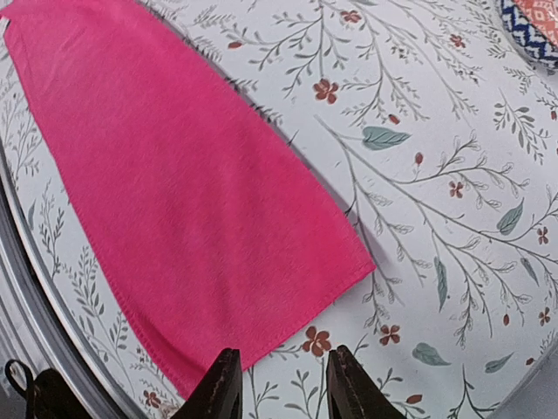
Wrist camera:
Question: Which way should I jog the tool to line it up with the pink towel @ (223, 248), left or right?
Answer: left

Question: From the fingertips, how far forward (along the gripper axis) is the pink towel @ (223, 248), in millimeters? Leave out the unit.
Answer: 90

